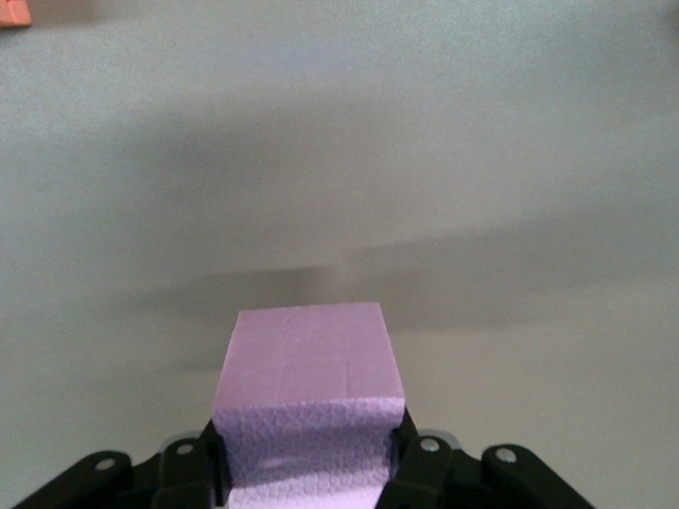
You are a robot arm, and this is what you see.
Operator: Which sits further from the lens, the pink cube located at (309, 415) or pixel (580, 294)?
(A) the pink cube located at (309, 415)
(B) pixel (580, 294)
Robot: (B)
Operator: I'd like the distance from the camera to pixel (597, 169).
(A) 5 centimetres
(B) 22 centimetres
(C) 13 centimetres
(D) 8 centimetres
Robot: (B)
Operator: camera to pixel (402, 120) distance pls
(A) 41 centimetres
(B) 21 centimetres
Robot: (B)
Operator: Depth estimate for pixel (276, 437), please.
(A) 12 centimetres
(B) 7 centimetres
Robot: (A)
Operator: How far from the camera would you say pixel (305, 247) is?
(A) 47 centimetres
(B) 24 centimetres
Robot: (B)
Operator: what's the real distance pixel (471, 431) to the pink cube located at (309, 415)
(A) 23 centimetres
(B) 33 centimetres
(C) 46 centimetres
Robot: (A)
